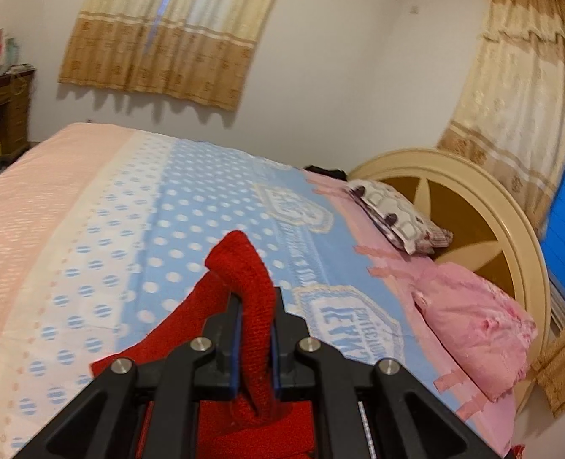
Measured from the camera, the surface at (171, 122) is 71 in away.
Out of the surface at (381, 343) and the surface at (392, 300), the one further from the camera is the surface at (392, 300).
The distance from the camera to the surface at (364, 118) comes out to 77 in.
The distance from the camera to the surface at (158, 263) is 20 in.
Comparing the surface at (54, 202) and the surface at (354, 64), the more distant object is the surface at (354, 64).
